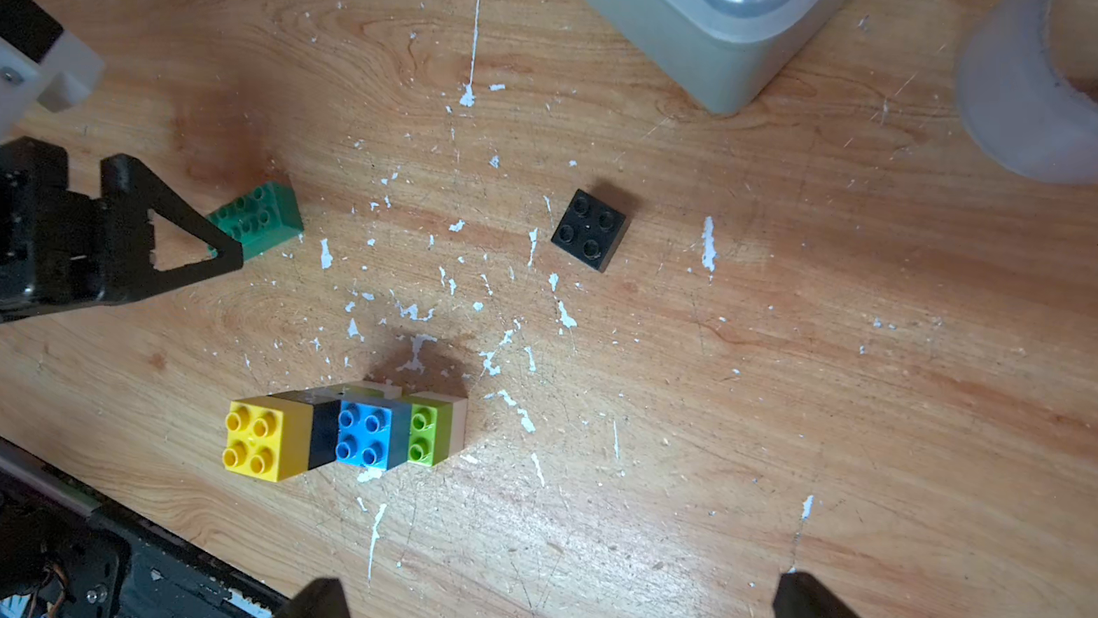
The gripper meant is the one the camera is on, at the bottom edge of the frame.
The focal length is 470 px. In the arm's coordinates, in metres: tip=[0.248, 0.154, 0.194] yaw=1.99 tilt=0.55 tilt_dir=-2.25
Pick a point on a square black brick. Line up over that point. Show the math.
Square black brick: at (590, 230)
Where the gripper would land: (649, 434)
Error right in the image ≈ -0.030 m
Error up in the image ≈ 0.107 m
Image right, in the arm's axes = (cos(yaw), sin(yaw)) = (cos(1.99), sin(1.99)) = (-0.407, 0.913)
Image up, in the arm's axes = (-sin(yaw), cos(yaw)) = (-0.913, -0.407)
Move = error right × image right + error up × image up = -0.030 × (-0.407, 0.913) + 0.107 × (-0.913, -0.407) = (-0.085, -0.071) m
Goal = tip + move = (0.248, 0.154) + (-0.085, -0.071) = (0.163, 0.083) m
Length of the move = √((-0.085)² + (-0.071)²) = 0.111 m
Lined up already (within 0.02 m)? 0.111 ≥ 0.02, so no
